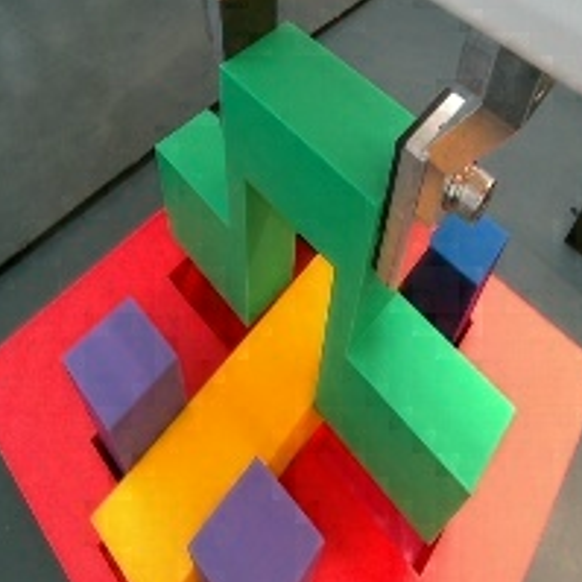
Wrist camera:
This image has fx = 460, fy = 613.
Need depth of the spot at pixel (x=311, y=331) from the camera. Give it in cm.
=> About 20.7 centimeters.
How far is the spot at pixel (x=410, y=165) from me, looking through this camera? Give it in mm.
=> Roughly 107 millimeters from the viewpoint.
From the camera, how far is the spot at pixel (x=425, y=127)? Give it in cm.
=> It's 10.8 centimeters away.
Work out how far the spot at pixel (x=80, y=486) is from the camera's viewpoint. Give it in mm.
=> Estimated at 197 millimeters.
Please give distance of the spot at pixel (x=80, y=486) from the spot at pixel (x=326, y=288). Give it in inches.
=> 5.0 inches or so.
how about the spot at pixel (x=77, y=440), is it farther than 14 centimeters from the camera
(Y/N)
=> Y
